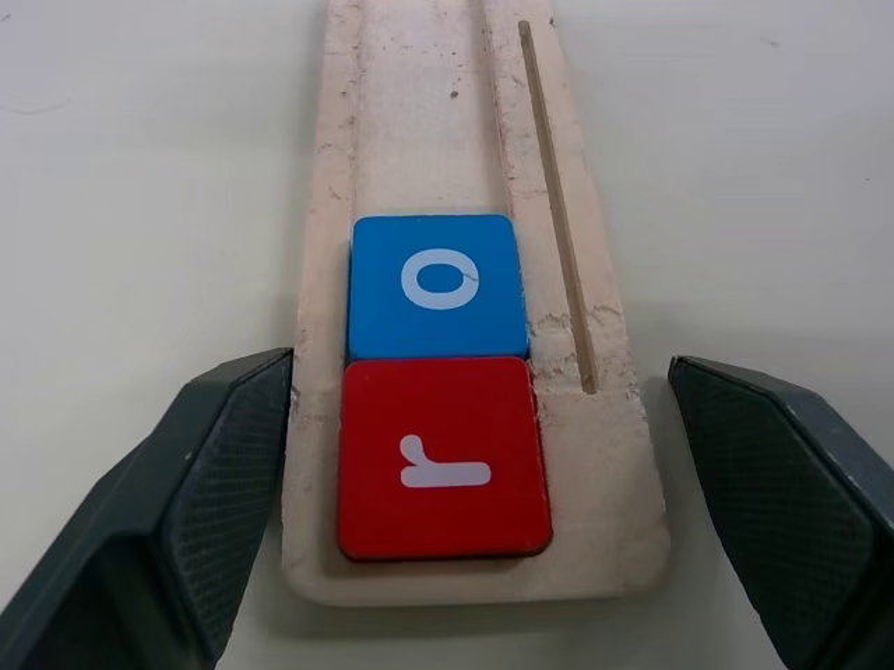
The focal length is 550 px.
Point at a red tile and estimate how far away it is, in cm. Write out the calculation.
Pixel: (442, 480)
Edges: (339, 462), (540, 454)
Size in the image = √((540 - 339)² + (462 - 454)²) = 201 px
Real size ≈ 3.0 cm
Depth = focal length · real size / size in the image = 550 · 3.0 / 201 = 8.2 cm
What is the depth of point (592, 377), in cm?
9.4
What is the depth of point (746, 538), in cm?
7.7
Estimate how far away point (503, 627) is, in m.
0.089
